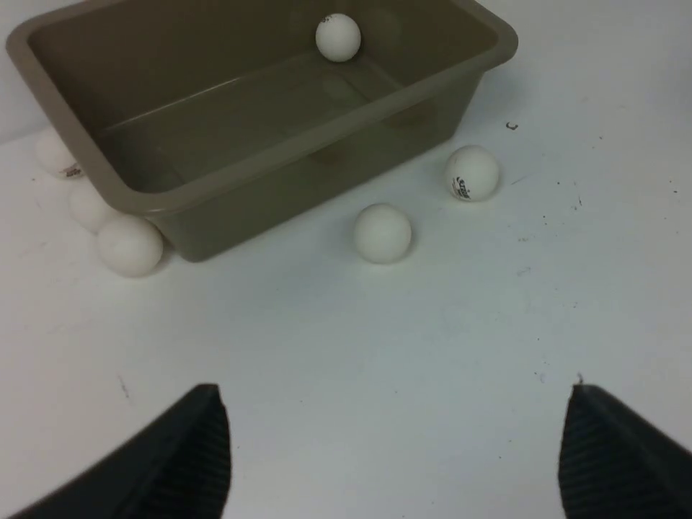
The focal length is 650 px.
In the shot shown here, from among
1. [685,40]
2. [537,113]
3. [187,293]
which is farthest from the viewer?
[685,40]

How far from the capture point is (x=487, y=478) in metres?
0.35

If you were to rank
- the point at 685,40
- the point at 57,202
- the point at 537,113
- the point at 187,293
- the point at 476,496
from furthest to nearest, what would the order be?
the point at 685,40 → the point at 537,113 → the point at 57,202 → the point at 187,293 → the point at 476,496

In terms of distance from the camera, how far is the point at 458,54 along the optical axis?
19.90 inches

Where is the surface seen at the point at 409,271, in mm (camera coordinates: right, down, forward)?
(44, 8, 446)

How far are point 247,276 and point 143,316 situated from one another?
0.229 feet

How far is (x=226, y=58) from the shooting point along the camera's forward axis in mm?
561

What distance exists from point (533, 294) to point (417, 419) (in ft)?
0.41

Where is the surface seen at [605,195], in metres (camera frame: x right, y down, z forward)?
(0.202, -0.050, 0.497)

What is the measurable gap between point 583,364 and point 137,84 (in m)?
0.40

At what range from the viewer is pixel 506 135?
1.790 ft

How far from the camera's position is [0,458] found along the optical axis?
362 mm

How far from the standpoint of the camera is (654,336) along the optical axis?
412 mm

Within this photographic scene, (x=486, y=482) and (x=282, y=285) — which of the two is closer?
(x=486, y=482)

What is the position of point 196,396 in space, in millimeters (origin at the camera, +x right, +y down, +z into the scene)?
(-25, 23, 110)

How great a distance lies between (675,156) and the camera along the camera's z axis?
0.53 m

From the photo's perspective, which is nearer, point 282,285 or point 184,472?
point 184,472

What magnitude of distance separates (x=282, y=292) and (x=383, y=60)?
0.858ft

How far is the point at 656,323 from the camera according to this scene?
0.42m

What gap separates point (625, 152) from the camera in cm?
53.1

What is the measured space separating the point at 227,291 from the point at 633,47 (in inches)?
18.76

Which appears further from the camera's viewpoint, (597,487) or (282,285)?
(282,285)

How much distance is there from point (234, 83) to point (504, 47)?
0.24 meters
